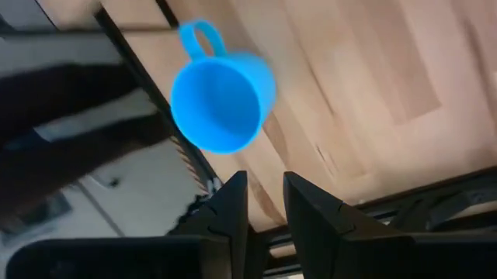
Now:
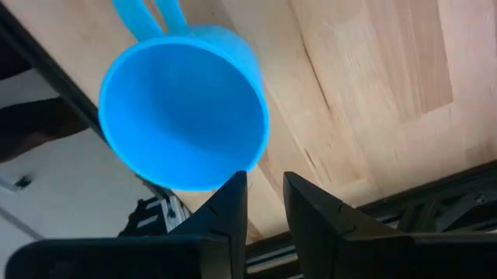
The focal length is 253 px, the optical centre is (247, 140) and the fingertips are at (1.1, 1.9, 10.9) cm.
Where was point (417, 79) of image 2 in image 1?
[403, 88]
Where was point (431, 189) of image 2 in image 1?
[434, 188]
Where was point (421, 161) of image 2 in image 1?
[420, 161]
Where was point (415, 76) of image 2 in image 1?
[401, 86]
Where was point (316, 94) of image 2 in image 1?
[321, 101]
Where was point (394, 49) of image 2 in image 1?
[379, 65]
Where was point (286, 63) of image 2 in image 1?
[297, 77]
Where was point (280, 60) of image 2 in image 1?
[293, 76]
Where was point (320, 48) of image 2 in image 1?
[321, 67]
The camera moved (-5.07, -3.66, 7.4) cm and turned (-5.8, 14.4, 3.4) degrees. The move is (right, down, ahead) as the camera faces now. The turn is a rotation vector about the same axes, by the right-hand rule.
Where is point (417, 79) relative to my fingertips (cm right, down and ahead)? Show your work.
Match in image 1: (403, 88)
Lens distortion: small
Without the rotation = (403, 88) rotated by (5.8, -14.4, -3.4) degrees = (325, 61)
Shift in x = 325 - 417 = -92 px
Pixels from centre = 325 - 247 = 78 px
Depth = (focal length * move right - pixels from centre * move ahead) / shift = (253 * (-5.07) - 78 * 7.4) / (-92) = (-1282.71 - 577.2) / (-92) = -1859.91 / (-92) = 20.2 cm
Right of the camera = (x - centre x) * depth / focal length = (417 - 247) * 20.2 / 253 = 13.6 cm
Down from the camera = (y - centre y) * depth / focal length = (79 - 140) * 20.2 / 253 = -4.9 cm
From the fingertips = (right, down, depth) - fingertips = (13.6, -4.9, 20.2) - (1.1, 1.9, 10.9) = (12.5, -6.8, 9.3) cm
Between the fingers? no
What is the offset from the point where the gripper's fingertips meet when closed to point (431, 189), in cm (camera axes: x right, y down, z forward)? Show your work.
Match in image 1: (434, 188)
Lens distortion: small
Without the rotation = (434, 188) rotated by (5.8, -14.4, -3.4) degrees = (350, 149)
Shift in x = 350 - 431 = -81 px
Pixels from centre = 350 - 247 = 103 px
Depth = (focal length * move right - pixels from centre * move ahead) / shift = (253 * (-5.07) - 103 * 7.4) / (-81) = (-1282.71 - 762.2) / (-81) = -2044.91 / (-81) = 25.2 cm
Right of the camera ~ 18.6 cm
Down from the camera ~ 5.0 cm
From the fingertips = (right, down, depth) - fingertips = (18.6, 5.0, 25.2) - (1.1, 1.9, 10.9) = (17.5, 3.1, 14.3) cm
Between the fingers? no
